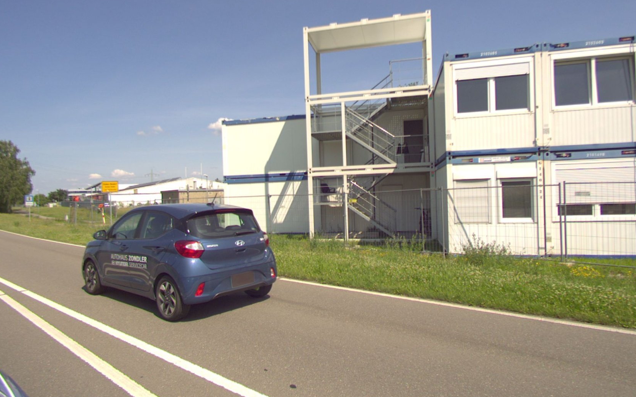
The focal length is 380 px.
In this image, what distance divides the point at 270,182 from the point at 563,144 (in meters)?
11.9

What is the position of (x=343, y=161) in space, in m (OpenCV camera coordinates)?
(1.16, -1.64, 17.48)

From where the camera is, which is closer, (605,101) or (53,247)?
(605,101)

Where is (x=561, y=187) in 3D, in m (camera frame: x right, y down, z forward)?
(5.66, -0.25, 9.02)

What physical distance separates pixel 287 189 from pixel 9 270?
1118cm

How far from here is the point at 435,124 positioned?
14055 mm

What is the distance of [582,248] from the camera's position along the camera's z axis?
10121mm

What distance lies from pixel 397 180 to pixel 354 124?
3.13 meters

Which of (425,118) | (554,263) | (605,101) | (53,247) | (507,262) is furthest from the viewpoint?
(425,118)

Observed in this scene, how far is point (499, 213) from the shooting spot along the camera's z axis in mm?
10490

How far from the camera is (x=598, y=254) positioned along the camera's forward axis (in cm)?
1004

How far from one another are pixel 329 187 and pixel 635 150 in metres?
10.8

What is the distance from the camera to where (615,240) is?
32.7ft

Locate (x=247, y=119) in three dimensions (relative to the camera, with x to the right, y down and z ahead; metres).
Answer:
(-3.41, -3.71, 18.35)

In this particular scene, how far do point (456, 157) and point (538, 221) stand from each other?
2685 mm

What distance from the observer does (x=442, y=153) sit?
1192 centimetres

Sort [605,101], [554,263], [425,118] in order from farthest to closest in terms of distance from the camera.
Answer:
[425,118], [605,101], [554,263]

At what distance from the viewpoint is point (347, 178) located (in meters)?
17.3

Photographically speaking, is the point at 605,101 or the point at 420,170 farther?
the point at 420,170

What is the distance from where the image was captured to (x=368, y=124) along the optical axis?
17.1 m

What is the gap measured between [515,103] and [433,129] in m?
2.87

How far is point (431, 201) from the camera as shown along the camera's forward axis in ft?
54.1
